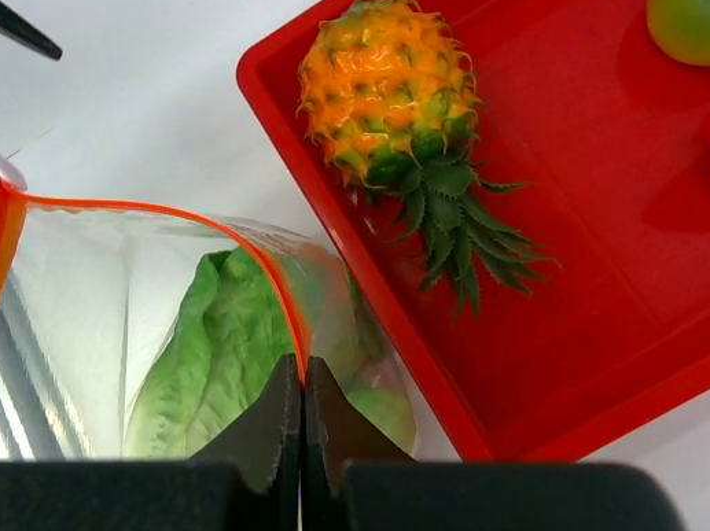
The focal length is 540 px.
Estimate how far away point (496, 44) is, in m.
0.372
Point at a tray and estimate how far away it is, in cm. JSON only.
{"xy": [595, 117], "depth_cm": 34.9}
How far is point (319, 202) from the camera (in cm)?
30.2
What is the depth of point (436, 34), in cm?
28.8
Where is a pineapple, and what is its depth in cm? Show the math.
Location: (390, 100)
Opposite edges: (353, 6), (466, 301)
Apparent size = √((466 - 353)² + (301 - 6)²) = 316 px
Actual size ≈ 17.5 cm
Distance from the camera = focal length × actual size / apparent size = 540 × 17.5 / 316 = 29.9 cm
